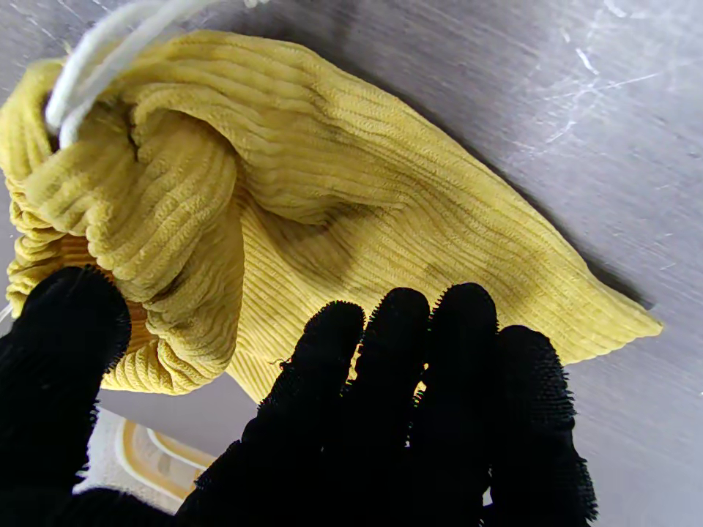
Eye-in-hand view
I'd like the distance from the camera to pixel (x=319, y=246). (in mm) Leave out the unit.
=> 148
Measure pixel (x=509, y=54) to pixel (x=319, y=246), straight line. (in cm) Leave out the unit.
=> 8.1
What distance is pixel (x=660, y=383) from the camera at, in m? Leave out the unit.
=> 0.170
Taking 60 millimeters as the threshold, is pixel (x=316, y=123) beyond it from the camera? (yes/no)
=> Yes
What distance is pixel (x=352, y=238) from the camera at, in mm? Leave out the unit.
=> 140
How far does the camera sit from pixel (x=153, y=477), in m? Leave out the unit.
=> 0.392
